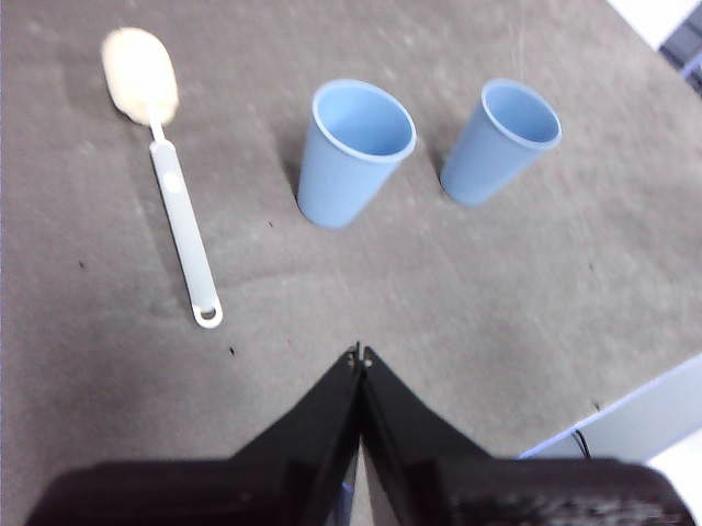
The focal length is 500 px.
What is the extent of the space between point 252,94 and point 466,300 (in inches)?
11.60

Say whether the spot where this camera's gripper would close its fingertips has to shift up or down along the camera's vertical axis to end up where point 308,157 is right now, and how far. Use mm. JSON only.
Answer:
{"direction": "up", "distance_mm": 112}

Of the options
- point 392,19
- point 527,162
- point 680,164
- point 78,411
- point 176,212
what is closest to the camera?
point 78,411

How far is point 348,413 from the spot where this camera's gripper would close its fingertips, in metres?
0.030

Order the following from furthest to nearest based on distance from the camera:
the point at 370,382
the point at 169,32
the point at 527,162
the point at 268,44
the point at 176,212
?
the point at 268,44 > the point at 169,32 > the point at 527,162 > the point at 176,212 > the point at 370,382

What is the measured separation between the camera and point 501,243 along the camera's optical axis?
0.511 meters

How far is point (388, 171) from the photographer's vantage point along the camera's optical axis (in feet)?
1.255

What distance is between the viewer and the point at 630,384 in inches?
18.58

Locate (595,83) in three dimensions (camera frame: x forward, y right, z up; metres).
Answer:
(0.763, 0.360, 0.275)

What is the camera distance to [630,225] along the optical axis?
1.981 feet

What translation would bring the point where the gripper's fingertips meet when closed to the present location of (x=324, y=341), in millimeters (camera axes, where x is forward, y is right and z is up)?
(254, -27, -34)

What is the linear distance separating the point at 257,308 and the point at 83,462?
5.79 inches

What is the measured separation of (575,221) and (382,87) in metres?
0.272

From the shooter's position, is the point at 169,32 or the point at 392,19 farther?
the point at 392,19

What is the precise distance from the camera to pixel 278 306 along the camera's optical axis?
0.389 m

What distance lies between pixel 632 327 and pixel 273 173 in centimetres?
39.1

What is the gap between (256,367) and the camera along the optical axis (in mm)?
358

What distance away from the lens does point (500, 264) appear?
495 millimetres

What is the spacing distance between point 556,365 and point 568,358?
17 millimetres

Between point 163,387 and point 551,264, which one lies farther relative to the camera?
point 551,264

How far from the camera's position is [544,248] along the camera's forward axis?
1.741 feet

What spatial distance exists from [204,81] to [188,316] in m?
0.255

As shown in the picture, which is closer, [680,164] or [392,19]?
[392,19]

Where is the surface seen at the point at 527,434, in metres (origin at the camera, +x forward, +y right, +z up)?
(0.405, 0.136, -0.138)

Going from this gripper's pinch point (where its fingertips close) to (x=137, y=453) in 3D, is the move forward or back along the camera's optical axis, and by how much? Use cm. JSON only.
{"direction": "forward", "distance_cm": 17.3}

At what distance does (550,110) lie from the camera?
449 millimetres

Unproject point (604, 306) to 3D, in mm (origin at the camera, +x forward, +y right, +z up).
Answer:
(514, 252, -44)
